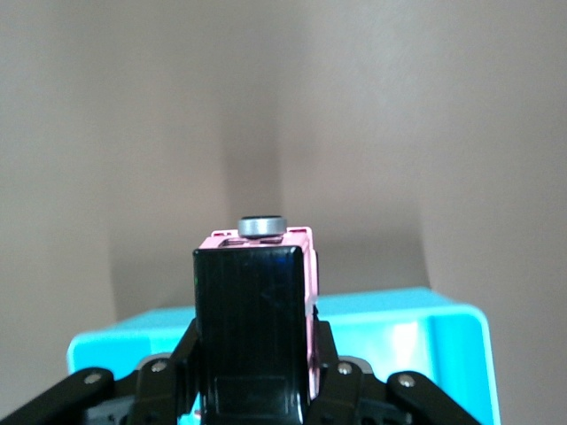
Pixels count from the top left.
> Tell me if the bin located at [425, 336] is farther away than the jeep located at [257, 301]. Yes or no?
Yes.
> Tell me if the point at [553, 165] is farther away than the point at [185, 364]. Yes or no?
Yes.
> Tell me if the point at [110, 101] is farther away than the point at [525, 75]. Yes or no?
Yes.
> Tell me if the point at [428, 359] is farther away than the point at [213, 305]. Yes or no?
Yes.
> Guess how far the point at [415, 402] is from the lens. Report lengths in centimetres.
9.7 centimetres.
